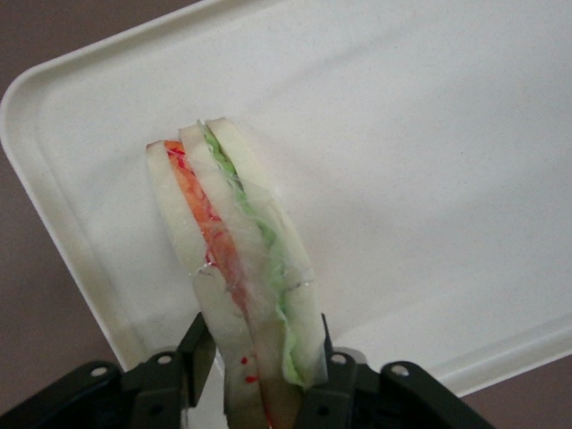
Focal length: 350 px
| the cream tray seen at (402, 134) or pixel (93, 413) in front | pixel (93, 413) |
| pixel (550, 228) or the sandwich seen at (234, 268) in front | sandwich seen at (234, 268) |
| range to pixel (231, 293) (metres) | 0.121 |
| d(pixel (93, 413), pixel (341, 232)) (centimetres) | 14.6 |
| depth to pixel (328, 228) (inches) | 8.0 |
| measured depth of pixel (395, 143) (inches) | 7.8 |
